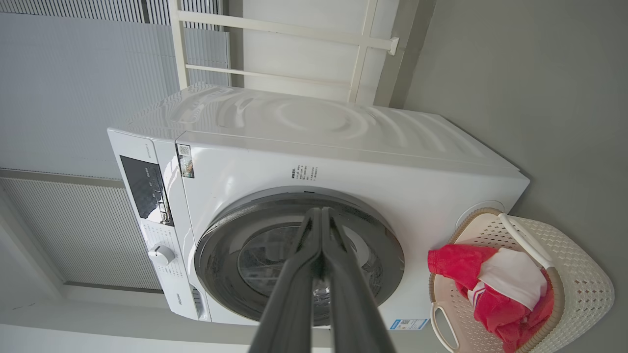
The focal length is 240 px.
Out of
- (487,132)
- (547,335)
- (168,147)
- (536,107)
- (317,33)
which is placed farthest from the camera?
(317,33)

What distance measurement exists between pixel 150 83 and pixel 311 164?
134.3cm

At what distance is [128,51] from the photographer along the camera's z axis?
1222 mm

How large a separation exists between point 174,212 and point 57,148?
1648 millimetres

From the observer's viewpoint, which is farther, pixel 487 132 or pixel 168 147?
pixel 487 132

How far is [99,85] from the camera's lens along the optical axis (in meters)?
1.298

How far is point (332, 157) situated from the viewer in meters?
0.450

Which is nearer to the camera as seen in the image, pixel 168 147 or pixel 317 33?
pixel 168 147

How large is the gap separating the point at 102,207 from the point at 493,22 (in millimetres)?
2332

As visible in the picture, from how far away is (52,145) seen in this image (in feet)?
4.743

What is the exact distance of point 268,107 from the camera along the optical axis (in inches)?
26.34

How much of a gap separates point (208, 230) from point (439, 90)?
92.2 centimetres

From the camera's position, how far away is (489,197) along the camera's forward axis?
496 millimetres

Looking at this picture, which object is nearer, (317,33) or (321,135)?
(321,135)

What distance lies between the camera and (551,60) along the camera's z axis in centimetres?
47.2

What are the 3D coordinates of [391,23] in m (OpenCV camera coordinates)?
(0.417, -0.882, 1.208)

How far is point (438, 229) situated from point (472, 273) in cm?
11.0

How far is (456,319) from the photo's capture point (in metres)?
0.539

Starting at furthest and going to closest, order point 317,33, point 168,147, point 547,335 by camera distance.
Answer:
point 317,33, point 168,147, point 547,335

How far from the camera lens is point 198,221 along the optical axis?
524 mm

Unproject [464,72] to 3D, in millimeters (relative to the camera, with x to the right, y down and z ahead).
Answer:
(494, -395, 753)

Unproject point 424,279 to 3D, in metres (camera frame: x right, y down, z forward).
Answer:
(0.305, 0.223, 0.637)

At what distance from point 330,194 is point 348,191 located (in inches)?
1.56
